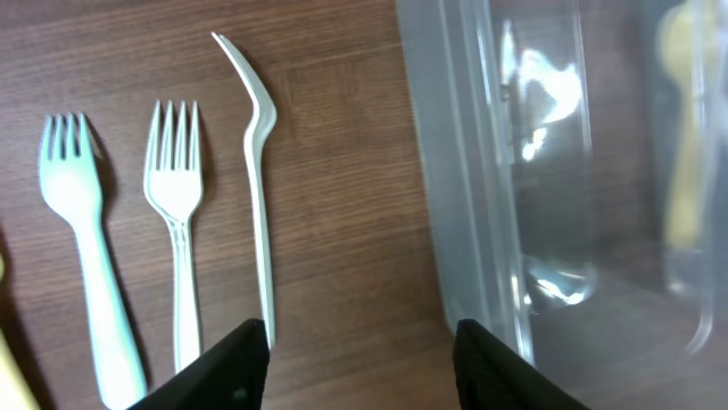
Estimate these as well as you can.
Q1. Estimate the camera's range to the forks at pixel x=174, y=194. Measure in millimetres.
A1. 191

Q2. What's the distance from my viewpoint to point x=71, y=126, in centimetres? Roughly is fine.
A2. 18

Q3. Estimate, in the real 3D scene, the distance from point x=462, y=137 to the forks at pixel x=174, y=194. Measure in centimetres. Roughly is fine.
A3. 15

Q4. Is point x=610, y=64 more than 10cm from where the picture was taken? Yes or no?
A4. Yes

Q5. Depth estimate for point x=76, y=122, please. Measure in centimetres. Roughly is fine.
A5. 19

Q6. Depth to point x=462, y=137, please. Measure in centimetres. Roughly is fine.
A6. 15

